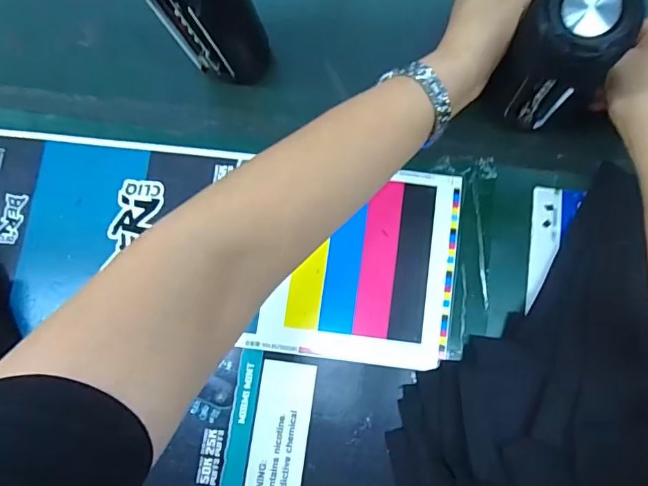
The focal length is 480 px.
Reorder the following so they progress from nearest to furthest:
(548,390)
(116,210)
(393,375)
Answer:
(548,390), (393,375), (116,210)

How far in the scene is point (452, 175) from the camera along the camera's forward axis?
0.384 metres

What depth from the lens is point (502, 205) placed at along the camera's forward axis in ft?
1.232

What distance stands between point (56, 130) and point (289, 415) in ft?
1.018

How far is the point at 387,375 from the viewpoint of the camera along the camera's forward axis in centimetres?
35.8

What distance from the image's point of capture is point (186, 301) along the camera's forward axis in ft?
0.747

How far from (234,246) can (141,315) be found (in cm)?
5.6

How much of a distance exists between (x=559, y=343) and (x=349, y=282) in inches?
6.27

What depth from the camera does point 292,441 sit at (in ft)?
1.165

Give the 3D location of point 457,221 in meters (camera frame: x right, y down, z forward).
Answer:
(0.107, -0.017, 0.375)

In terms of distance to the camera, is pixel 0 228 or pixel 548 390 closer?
pixel 548 390

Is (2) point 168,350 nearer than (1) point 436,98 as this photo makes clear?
Yes

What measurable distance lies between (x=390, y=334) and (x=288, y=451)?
115 millimetres

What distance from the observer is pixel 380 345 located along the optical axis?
1.192ft

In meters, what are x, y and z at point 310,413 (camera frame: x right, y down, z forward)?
(-0.009, 0.129, 0.358)

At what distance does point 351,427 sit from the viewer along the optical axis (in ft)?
1.161

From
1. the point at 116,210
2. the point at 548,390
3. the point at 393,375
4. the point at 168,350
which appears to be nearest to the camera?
the point at 168,350

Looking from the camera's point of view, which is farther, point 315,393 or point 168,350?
point 315,393

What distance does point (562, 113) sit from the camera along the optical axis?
1.292ft

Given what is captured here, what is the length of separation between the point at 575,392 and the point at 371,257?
0.174 meters

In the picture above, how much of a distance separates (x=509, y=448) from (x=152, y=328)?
242 mm

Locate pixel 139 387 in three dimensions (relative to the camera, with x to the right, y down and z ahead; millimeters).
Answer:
(-75, 60, 201)

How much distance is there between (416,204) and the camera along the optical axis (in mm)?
382
